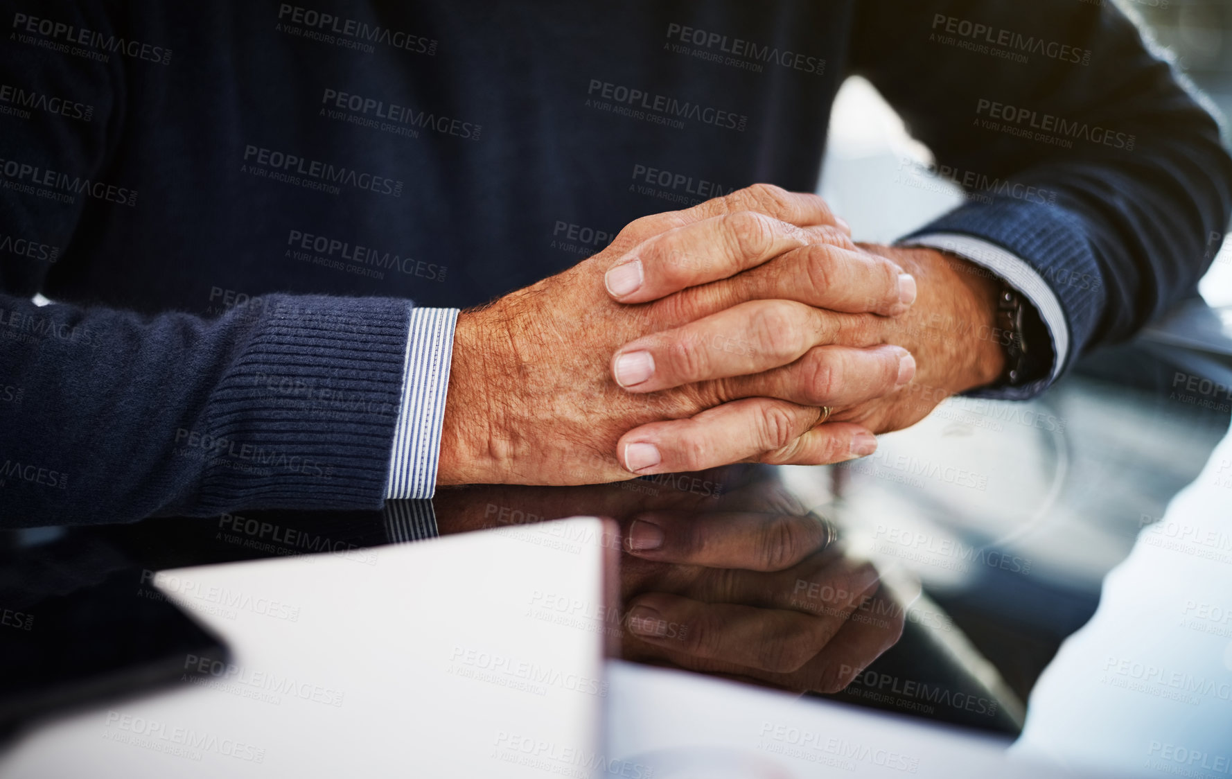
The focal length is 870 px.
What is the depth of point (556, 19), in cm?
56.5
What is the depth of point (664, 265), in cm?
36.3
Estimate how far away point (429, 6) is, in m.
0.524
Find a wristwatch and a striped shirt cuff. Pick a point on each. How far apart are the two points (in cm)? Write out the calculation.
Wristwatch: pixel (1014, 333), depth ≈ 47.8 cm
Striped shirt cuff: pixel (423, 405), depth ≈ 35.2 cm
Difference in the image plane ≈ 29.8 cm
Depth difference = 47.8 - 35.2 = 12.6 cm
Straight-line distance = √(difference in the image plane² + depth difference²) = √(29.8² + 12.6²) = 32.4 cm
